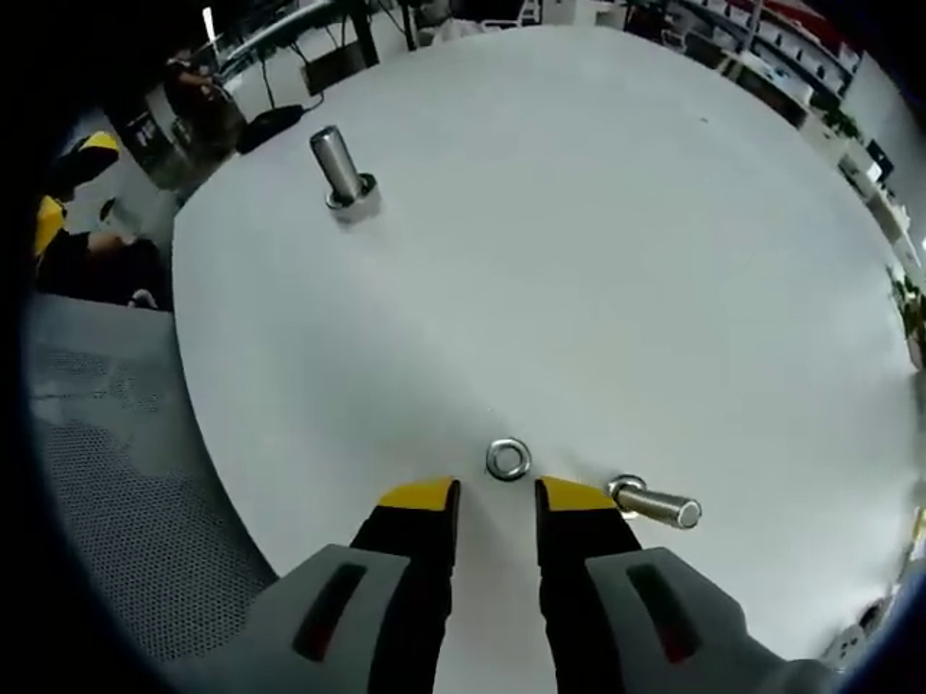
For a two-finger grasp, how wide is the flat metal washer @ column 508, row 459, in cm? 2.0cm.
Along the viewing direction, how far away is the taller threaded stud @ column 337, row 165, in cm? 14.5cm.
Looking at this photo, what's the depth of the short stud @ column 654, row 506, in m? 0.077m.
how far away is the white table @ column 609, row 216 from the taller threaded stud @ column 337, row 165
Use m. 0.171m.
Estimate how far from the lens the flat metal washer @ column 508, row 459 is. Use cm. 12.7cm.
